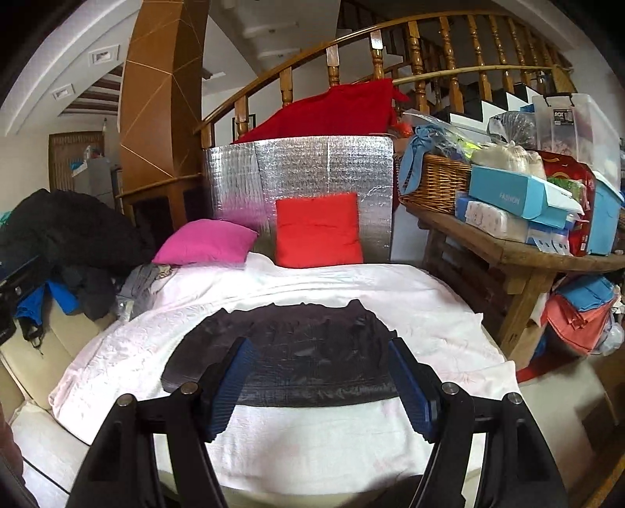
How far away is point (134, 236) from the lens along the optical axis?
0.756m

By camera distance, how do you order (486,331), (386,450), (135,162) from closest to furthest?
(386,450), (486,331), (135,162)

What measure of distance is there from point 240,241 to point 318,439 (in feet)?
2.533

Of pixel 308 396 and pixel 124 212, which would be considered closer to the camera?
pixel 308 396

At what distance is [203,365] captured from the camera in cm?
43.1

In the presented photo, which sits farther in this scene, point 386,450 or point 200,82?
point 200,82

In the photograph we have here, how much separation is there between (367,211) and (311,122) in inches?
21.32

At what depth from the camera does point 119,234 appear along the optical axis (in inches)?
26.85

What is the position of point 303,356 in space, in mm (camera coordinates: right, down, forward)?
(-23, 156, 439)

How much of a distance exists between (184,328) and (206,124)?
1.093 m

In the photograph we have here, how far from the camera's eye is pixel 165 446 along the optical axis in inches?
11.55

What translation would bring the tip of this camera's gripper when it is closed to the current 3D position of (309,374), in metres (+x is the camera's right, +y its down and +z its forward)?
(-0.013, 0.143, 0.275)

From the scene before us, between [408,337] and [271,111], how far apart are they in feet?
14.532

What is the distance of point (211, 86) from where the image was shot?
3.155 metres

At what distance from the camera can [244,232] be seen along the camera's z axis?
0.998 metres

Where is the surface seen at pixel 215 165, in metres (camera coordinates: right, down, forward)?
(-0.522, -0.571, 1.090)

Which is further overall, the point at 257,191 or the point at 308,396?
the point at 257,191

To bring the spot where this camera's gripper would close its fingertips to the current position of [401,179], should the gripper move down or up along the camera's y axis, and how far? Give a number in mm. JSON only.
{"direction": "up", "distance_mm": 379}

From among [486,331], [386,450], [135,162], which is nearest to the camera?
[386,450]

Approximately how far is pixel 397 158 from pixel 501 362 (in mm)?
878

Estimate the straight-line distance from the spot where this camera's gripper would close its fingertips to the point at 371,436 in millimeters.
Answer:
327

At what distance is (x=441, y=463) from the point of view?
0.043 metres

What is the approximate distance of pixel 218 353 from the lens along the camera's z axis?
0.463m

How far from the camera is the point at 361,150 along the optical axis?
1047 mm

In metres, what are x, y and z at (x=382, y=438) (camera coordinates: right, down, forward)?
(0.113, 0.276, 0.326)

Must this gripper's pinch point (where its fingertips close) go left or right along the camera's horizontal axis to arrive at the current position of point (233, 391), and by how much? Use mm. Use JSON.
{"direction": "left", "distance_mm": 35}

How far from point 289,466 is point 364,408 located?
0.170m
